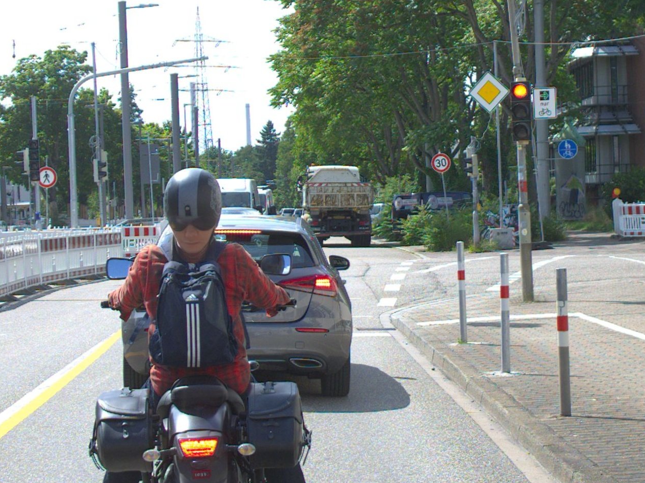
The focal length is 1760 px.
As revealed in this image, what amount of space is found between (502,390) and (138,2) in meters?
48.5

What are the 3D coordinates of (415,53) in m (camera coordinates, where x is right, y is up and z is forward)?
(3.62, 7.25, 68.13)

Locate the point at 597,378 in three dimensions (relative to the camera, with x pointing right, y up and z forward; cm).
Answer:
(217, -108, 1384)

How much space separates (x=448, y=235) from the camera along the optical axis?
5475 cm

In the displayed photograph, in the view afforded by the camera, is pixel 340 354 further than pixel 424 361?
No

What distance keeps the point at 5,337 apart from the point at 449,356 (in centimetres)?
701

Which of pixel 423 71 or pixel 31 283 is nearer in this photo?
pixel 31 283

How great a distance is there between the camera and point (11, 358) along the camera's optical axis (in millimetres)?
18414

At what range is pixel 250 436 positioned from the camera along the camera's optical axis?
6698 mm

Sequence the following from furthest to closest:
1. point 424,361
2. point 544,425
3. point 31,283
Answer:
point 31,283 > point 424,361 > point 544,425

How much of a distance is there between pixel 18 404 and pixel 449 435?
12.2 ft

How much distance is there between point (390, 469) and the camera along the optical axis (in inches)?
398

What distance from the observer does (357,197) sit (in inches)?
2561

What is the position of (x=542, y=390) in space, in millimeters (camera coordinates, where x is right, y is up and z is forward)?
(1656, -1115, 13225)

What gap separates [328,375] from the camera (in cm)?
1348

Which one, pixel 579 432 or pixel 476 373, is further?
pixel 476 373

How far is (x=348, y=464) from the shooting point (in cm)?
1028

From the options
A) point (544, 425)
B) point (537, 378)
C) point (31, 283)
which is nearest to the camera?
point (544, 425)

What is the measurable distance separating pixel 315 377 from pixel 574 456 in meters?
4.18

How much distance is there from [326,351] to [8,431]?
8.73 ft

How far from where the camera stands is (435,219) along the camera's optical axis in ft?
213

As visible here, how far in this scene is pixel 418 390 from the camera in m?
14.4

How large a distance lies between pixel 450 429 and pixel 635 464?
257cm
